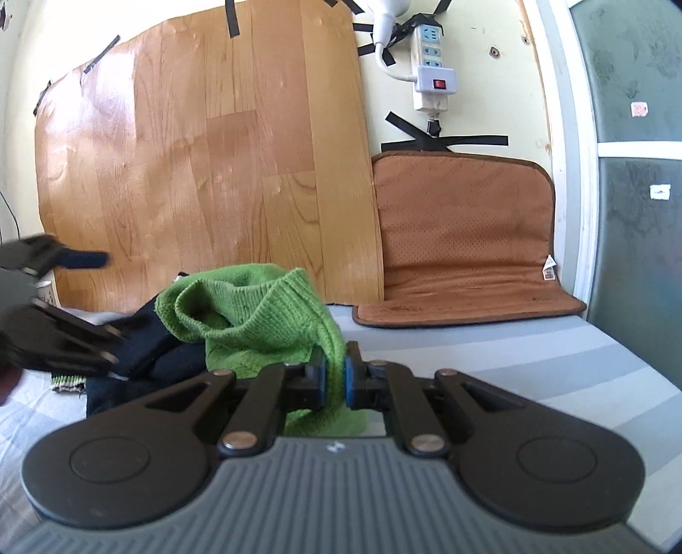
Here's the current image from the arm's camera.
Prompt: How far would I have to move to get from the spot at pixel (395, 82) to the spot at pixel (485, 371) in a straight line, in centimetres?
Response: Approximately 44 cm

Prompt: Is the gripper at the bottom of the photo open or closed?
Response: The gripper is nearly closed, with only a narrow gap between its fingertips.

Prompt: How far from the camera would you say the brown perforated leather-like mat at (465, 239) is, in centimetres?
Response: Approximately 46 cm

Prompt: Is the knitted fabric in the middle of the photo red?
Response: No, the knitted fabric is green.

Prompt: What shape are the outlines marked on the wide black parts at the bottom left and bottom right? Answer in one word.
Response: Round

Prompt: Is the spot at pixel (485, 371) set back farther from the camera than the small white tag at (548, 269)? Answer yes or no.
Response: No

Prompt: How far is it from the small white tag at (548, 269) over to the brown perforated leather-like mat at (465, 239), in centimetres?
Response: Approximately 18 cm

